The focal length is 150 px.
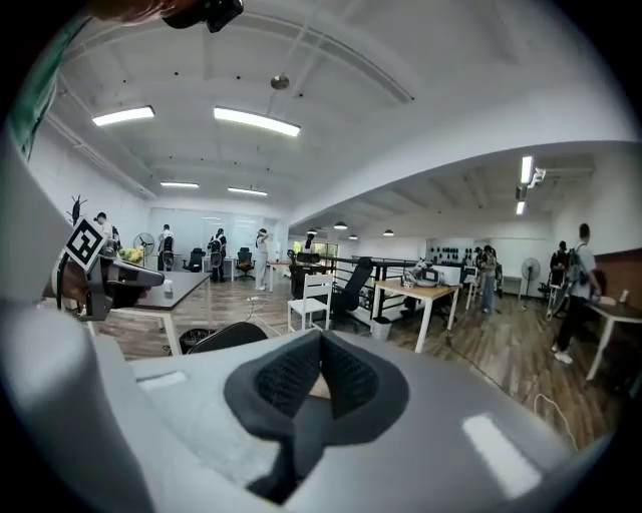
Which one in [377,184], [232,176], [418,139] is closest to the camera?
[418,139]

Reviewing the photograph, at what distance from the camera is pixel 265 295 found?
344.3 cm

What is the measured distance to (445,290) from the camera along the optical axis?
1.522 m

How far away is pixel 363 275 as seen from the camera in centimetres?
217.6

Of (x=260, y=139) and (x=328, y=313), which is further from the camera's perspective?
(x=260, y=139)

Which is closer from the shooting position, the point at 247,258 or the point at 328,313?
the point at 328,313

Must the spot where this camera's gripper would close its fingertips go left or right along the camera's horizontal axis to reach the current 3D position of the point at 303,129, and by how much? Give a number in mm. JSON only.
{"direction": "left", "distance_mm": 404}

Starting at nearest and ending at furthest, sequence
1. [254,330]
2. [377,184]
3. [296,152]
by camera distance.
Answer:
[254,330]
[377,184]
[296,152]

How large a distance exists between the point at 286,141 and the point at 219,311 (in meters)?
3.922

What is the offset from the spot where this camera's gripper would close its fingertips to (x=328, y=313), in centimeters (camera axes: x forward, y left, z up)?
(167.5, -8.0, -64.7)

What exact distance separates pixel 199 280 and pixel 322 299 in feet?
5.061

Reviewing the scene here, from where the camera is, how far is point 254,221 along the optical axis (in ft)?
17.762

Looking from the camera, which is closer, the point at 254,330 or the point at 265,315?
the point at 254,330

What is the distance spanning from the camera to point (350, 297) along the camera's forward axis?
2074mm

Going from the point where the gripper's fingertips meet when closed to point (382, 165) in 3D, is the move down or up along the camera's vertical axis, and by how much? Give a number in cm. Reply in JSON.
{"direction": "up", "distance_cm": 145.8}

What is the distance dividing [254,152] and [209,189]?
96.39 inches

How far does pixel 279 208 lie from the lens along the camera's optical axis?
229.52 inches

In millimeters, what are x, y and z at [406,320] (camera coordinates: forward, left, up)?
(2366, -1494, -1140)

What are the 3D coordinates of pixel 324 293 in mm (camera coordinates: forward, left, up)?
(1723, -22, -431)

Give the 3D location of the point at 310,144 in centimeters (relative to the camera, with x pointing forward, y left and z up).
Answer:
(318.6, 29.5, 271.5)

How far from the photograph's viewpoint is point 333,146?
10.535 ft

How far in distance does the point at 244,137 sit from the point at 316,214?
9.094 feet

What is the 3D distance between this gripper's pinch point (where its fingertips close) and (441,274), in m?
2.185

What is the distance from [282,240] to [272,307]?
3725mm

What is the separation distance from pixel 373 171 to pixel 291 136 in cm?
216.8

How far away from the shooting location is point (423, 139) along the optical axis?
1.422m

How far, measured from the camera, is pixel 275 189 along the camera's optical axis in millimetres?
5607
